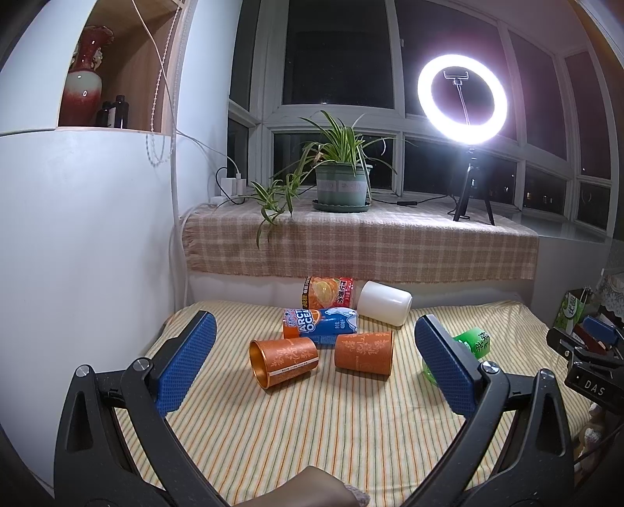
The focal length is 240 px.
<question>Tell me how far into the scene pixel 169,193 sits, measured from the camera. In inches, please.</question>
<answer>Roughly 18.4in from the viewpoint.</answer>
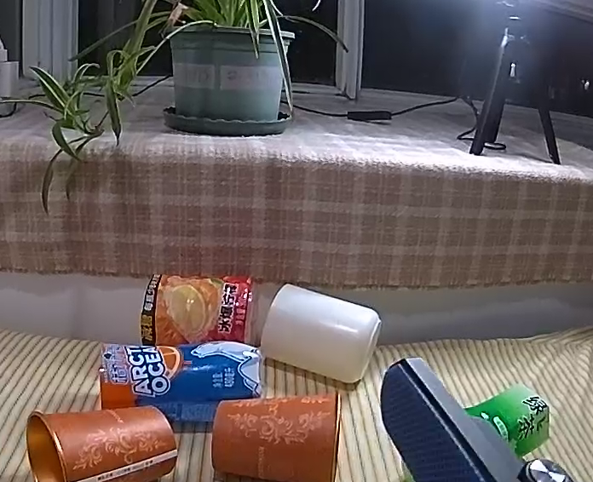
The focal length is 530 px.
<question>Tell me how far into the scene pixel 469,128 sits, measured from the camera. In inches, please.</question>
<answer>Roughly 32.6in from the viewpoint.</answer>
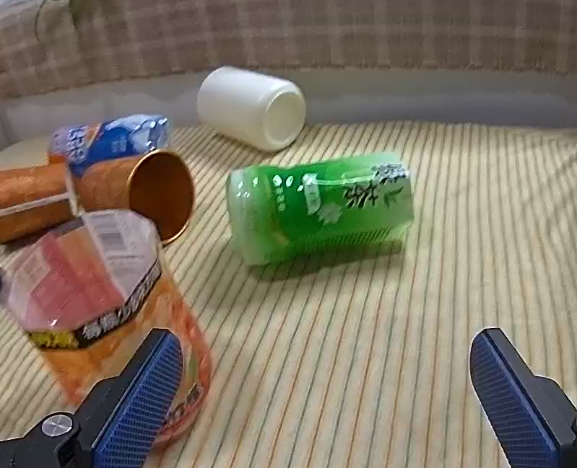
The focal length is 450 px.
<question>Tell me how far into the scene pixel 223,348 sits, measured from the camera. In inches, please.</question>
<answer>Roughly 10.1in from the viewpoint.</answer>
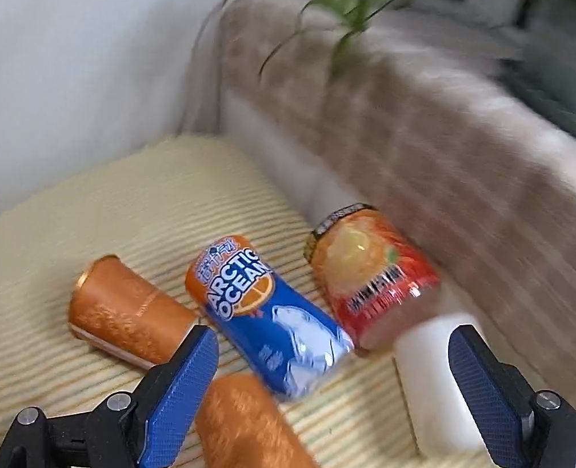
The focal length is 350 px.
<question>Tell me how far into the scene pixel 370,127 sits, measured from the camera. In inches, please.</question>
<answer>Roughly 10.8in from the viewpoint.</answer>
